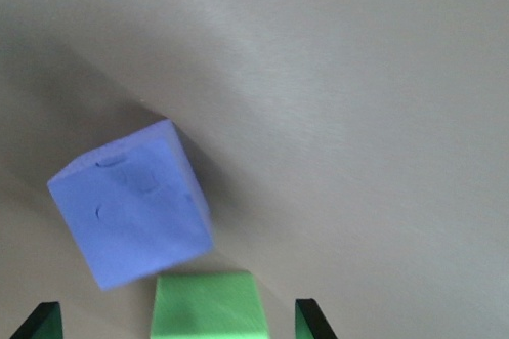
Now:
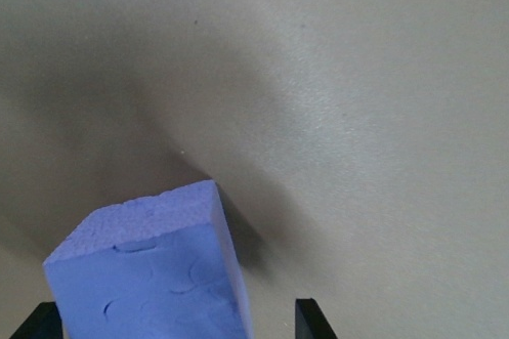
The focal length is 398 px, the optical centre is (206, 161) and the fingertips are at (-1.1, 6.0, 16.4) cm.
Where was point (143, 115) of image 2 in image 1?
[107, 75]
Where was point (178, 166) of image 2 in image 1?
[141, 114]
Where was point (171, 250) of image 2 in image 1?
[138, 160]
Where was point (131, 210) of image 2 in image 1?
[108, 147]
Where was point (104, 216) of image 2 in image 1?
[88, 155]
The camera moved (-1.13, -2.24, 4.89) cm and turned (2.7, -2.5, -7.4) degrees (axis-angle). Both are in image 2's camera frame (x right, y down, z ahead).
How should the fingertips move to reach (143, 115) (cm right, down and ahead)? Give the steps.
In image 1: (107, 75)
Lens distortion: small
With the camera's turn undone = (107, 75) rotated by (-2.7, 2.5, 7.4) degrees = (136, 84)
Disparity in y = 84 − 115 = -31 px
Pixels from centre = 84 − 161 = -77 px
Depth = (focal length × move down − pixels from centre × move ahead) / disparity = (398 × (-2.24) − (-77) × 4.89) / (-31) = (-891.52 − (-376.53)) / (-31) = -514.99 / (-31) = 16.6 cm
Right of the camera = (x − centre x) × depth / focal length = (143 − 206) × 16.6 / 398 = -2.6 cm
Down from the camera = (y − centre y) × depth / focal length = (115 − 161) × 16.6 / 398 = -1.9 cm
From the fingertips = (right, down, depth) − fingertips = (-2.6, -1.9, 16.6) − (-1.1, 6.0, 16.4) = (-1.5, -7.9, 0.2) cm
Would the fingertips close on that exact spot? no
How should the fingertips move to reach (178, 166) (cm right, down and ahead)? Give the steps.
In image 1: (141, 114)
Lens distortion: small
With the camera's turn undone = (141, 114) rotated by (-2.7, 2.5, 7.4) degrees = (164, 126)
Disparity in y = 126 − 166 = -40 px
Pixels from centre = 126 − 161 = -35 px
Depth = (focal length × move down − pixels from centre × move ahead) / disparity = (398 × (-2.24) − (-35) × 4.89) / (-40) = (-891.52 − (-171.15)) / (-40) = -720.37 / (-40) = 18.0 cm
Right of the camera = (x − centre x) × depth / focal length = (178 − 206) × 18.0 / 398 = -1.3 cm
Down from the camera = (y − centre y) × depth / focal length = (166 − 161) × 18.0 / 398 = 0.2 cm
From the fingertips = (right, down, depth) − fingertips = (-1.3, 0.2, 18.0) − (-1.1, 6.0, 16.4) = (-0.2, -5.8, 1.6) cm
Would the fingertips close on that exact spot? no
